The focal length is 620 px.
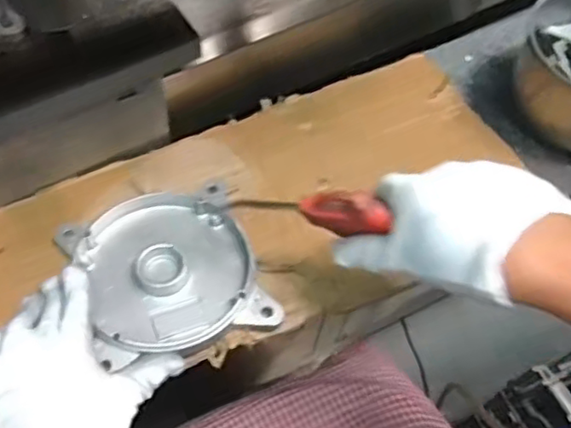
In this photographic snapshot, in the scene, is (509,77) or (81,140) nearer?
(81,140)

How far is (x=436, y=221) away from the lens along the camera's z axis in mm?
366

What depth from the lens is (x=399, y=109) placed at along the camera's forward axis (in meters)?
0.599

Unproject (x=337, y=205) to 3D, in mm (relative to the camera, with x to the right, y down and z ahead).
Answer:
(31, -4, 400)

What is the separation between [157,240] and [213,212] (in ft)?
0.168

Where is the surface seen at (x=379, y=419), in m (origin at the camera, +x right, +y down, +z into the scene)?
(0.089, 0.198, 0.594)

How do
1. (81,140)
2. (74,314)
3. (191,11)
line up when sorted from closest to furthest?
1. (74,314)
2. (81,140)
3. (191,11)

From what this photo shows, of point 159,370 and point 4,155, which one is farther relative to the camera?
point 4,155

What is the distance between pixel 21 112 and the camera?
476 mm

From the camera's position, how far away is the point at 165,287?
0.474 meters

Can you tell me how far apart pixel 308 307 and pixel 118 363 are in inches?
5.85

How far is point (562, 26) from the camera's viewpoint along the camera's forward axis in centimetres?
62.4

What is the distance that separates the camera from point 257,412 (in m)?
0.627

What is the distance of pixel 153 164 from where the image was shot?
0.558 m

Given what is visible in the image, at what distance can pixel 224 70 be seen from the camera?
0.609m

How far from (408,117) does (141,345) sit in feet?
1.051

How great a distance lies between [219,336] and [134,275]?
0.275 ft

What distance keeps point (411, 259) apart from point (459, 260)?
0.032m

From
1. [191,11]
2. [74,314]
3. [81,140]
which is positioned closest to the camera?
[74,314]

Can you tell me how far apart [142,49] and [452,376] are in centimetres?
104.4

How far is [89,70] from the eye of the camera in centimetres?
48.7

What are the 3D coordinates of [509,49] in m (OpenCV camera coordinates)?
(0.204, -0.149, 0.639)

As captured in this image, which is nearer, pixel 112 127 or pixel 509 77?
pixel 112 127
